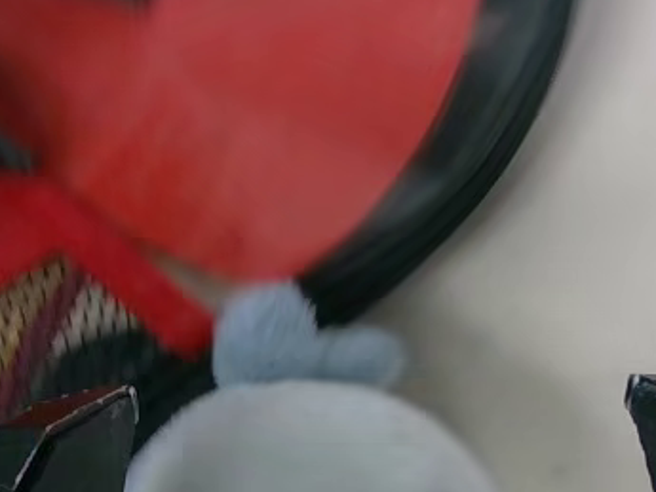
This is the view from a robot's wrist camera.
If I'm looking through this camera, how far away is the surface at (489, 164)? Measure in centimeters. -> 16.1 cm
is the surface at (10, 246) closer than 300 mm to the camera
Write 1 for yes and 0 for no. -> 1
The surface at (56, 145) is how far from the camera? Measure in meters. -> 0.187 m
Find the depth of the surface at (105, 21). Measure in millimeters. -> 199 mm
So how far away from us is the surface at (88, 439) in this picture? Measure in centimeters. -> 8.2 cm
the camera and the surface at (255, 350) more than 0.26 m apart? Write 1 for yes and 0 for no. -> 0
